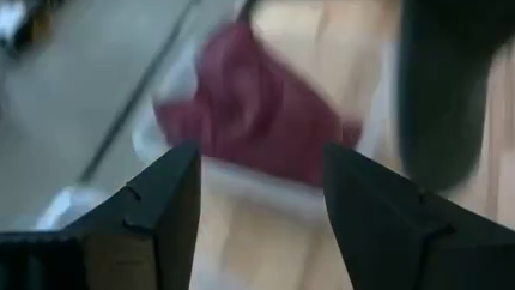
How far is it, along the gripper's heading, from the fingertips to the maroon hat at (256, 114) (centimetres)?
Looks like 27.2 centimetres.
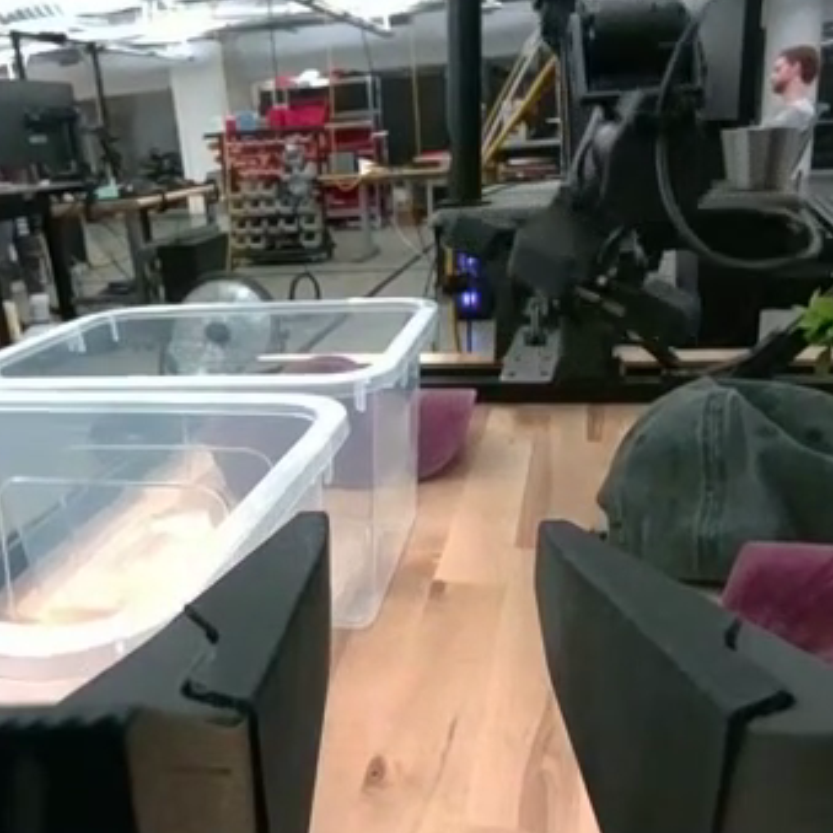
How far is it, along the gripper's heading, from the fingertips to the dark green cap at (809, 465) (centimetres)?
Looks like 30.9 centimetres.
